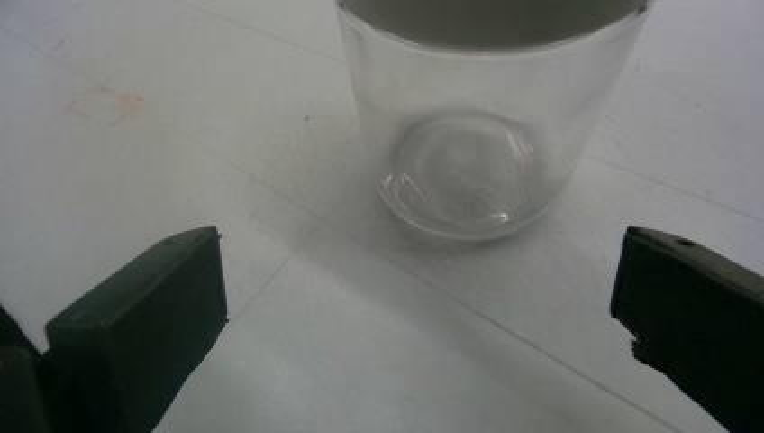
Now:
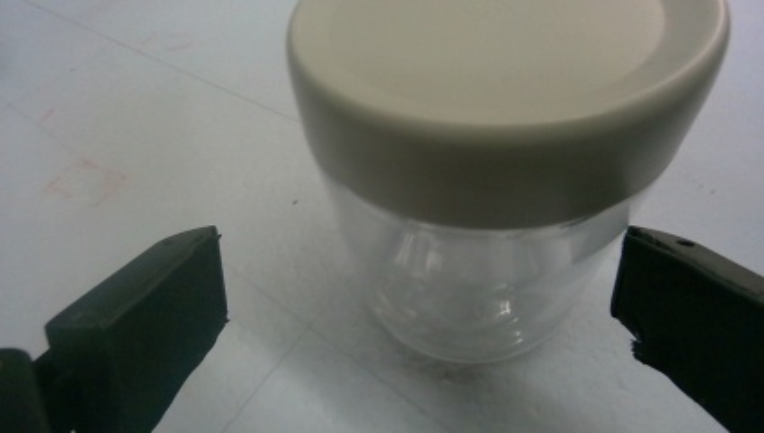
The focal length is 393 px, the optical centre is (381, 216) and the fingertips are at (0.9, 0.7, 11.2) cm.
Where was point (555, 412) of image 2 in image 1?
[546, 281]
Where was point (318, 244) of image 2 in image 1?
[330, 153]
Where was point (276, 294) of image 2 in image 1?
[292, 195]
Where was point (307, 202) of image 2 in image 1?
[318, 118]
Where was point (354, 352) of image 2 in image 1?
[365, 240]
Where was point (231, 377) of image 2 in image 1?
[254, 262]
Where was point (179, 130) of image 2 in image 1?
[191, 58]
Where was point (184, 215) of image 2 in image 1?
[202, 131]
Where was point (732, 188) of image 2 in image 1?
[715, 101]
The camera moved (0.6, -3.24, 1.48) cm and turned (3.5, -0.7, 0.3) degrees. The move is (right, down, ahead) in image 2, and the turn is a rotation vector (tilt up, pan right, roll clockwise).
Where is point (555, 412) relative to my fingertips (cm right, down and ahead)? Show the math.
Same point in image 1: (546, 281)
Lens distortion: small
Corrected for the turn = (546, 281) rotated by (-3.5, 0.7, -0.3) degrees = (554, 305)
Parallax in y = 305 - 412 = -107 px
Pixels from centre = 305 - 216 = 89 px
Depth = (focal length × move down - pixels from centre × move ahead) / parallax = (393 × (-3.24) - 89 × 1.48) / (-107) = (-1273.32 - 131.72) / (-107) = -1405.04 / (-107) = 13.1 cm
Right of the camera = (x - centre x) × depth / focal length = (555 - 381) × 13.1 / 393 = 5.8 cm
Down from the camera = (y - centre y) × depth / focal length = (412 - 216) × 13.1 / 393 = 6.5 cm
From the fingertips = (right, down, depth) - fingertips = (5.8, 6.5, 13.1) - (0.9, 0.7, 11.2) = (4.9, 5.8, 1.9) cm
Would the fingertips close on that exact spot? no
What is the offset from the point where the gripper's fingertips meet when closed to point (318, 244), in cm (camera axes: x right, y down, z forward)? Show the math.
Same point in image 1: (330, 153)
Lens distortion: small
Corrected for the turn = (330, 153) rotated by (-3.5, 0.7, -0.3) degrees = (335, 178)
Parallax in y = 178 - 244 = -66 px
Pixels from centre = 178 - 216 = -38 px
Depth = (focal length × move down - pixels from centre × move ahead) / parallax = (393 × (-3.24) - (-38) × 1.48) / (-66) = (-1273.32 - (-56.24)) / (-66) = -1217.08 / (-66) = 18.4 cm
Right of the camera = (x - centre x) × depth / focal length = (318 - 381) × 18.4 / 393 = -2.9 cm
Down from the camera = (y - centre y) × depth / focal length = (244 - 216) × 18.4 / 393 = 1.3 cm
From the fingertips = (right, down, depth) - fingertips = (-2.9, 1.3, 18.4) - (0.9, 0.7, 11.2) = (-3.8, 0.6, 7.2) cm
Would the fingertips close on that exact spot? no
